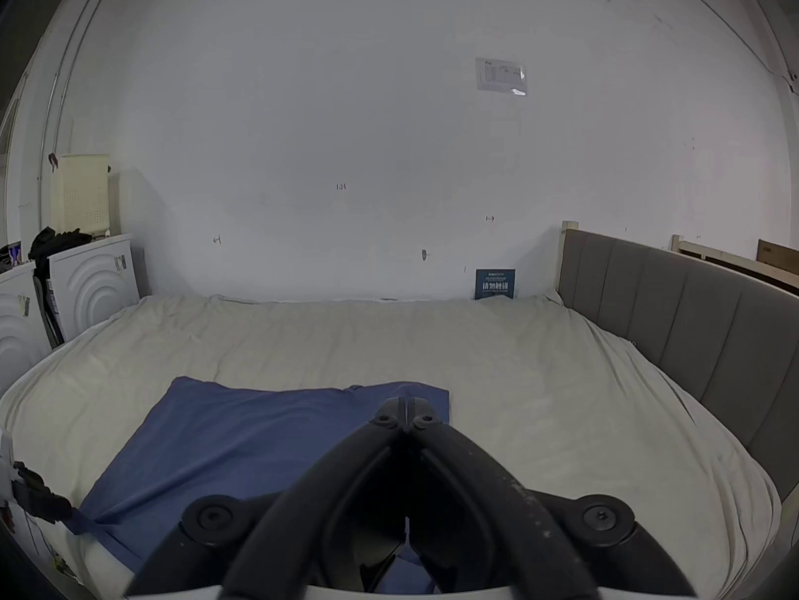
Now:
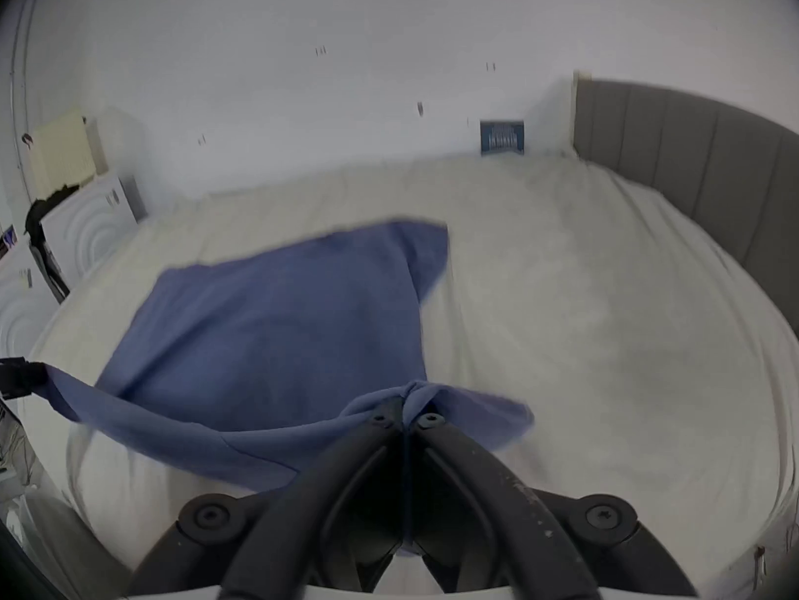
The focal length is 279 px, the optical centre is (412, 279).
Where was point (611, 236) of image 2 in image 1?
[585, 395]
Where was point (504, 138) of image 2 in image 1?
[496, 283]
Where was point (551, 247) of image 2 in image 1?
[534, 412]
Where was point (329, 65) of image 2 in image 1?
[347, 200]
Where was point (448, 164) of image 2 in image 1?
[446, 313]
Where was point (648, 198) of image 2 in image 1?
[621, 349]
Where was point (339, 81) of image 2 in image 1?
[354, 218]
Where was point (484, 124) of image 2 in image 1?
[480, 271]
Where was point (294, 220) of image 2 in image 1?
[308, 359]
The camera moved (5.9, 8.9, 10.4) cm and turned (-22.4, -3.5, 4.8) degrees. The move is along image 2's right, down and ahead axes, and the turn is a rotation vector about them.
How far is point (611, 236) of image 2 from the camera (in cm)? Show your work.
In image 1: (585, 395)
Lens distortion: too large to triangulate
Estimated depth ≈ 39.9 cm
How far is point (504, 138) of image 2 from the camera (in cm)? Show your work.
In image 1: (496, 283)
Lens distortion: too large to triangulate
Estimated depth ≈ 97.0 cm
